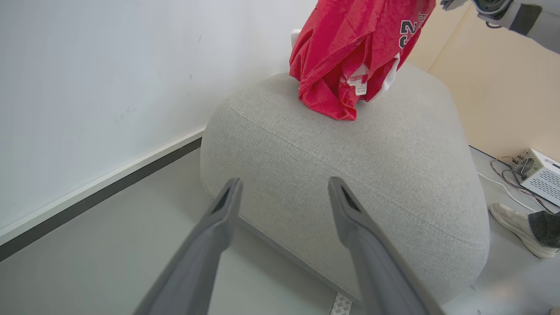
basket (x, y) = No basket in this image
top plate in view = 0
seat position in the image = (350, 175)
the white sewn-in label depth (from camera) (meters) = 0.362
estimated depth of the jersey (meters) = 0.339
Euclidean the surface at (519, 160)–the surface at (475, 58) (meters) = 0.683
